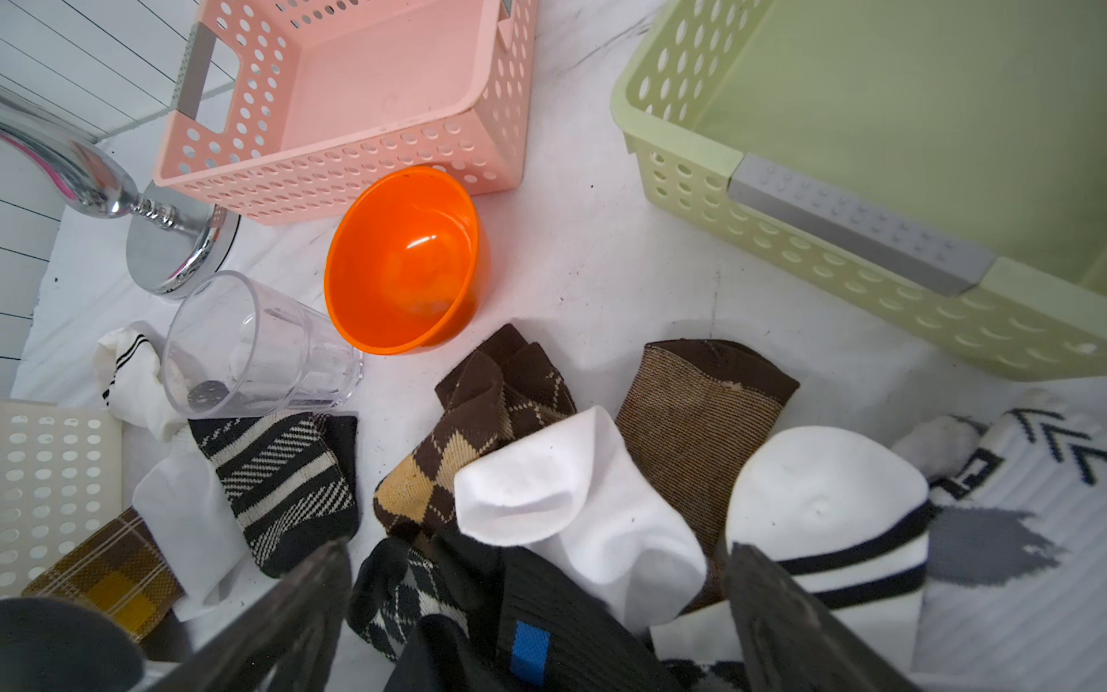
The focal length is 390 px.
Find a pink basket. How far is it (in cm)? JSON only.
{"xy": [375, 87], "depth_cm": 35.6}
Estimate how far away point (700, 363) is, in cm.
19.8
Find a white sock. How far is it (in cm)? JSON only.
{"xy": [559, 493], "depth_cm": 17.7}
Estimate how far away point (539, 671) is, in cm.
16.4
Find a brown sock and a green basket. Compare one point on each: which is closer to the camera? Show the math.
Brown sock: pixel (520, 383), depth ~ 22.9 cm
Green basket: pixel (932, 111), depth ~ 19.7 cm
Compare the depths: 19.7 < 22.9
Answer: green basket
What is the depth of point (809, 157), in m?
0.213
